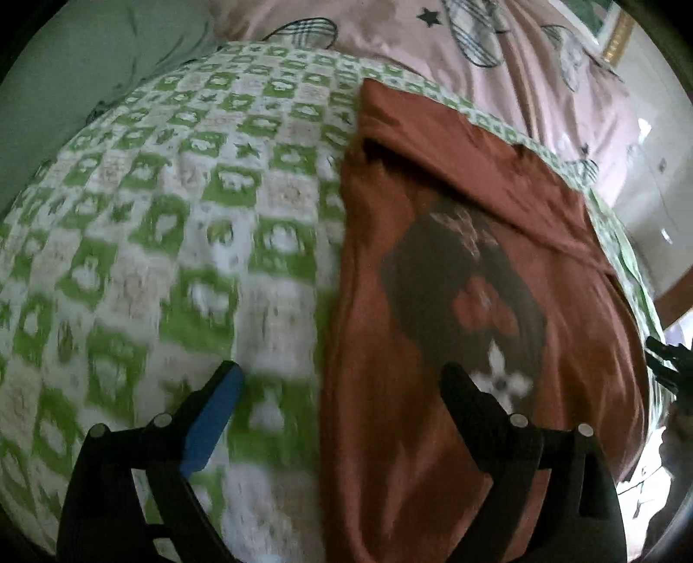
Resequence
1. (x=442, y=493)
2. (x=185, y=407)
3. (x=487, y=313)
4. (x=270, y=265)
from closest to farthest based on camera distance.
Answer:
(x=185, y=407) < (x=442, y=493) < (x=270, y=265) < (x=487, y=313)

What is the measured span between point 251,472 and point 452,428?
0.100 metres

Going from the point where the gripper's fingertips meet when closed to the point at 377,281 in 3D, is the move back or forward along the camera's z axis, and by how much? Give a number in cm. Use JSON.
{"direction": "forward", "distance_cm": 2.3}

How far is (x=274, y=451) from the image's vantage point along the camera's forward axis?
97 mm

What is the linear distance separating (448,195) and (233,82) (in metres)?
0.295

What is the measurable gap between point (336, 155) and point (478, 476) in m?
0.257

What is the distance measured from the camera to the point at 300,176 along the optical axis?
0.620 ft

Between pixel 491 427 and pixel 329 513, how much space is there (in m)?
0.077

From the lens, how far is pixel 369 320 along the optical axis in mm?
139

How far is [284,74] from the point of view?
271 mm

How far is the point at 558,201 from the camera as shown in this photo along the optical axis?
326 millimetres

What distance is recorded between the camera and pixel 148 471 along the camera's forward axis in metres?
0.047

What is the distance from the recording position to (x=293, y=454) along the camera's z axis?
9.8cm

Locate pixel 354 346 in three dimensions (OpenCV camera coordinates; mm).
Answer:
(6, 27, 129)

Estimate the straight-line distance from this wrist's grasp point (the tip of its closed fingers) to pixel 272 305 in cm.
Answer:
4.4

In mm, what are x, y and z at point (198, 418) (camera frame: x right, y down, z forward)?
(-46, 41, 70)

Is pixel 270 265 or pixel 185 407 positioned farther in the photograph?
pixel 270 265

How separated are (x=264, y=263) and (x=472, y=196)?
205mm

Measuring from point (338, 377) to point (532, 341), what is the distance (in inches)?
6.19

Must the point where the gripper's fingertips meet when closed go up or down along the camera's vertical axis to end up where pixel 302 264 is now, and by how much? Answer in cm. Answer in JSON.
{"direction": "up", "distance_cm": 5.0}

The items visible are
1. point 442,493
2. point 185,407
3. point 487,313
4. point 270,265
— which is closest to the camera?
point 185,407

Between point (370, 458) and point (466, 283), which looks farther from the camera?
point (466, 283)

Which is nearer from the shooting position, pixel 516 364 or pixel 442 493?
pixel 442 493

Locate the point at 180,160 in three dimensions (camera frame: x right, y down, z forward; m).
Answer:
(-0.127, -0.103, 0.165)

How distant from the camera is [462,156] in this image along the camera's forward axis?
28.0 cm

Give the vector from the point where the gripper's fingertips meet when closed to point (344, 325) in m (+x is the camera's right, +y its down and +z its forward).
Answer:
(0.002, -0.018, 0.004)

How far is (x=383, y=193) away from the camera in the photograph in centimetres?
19.2
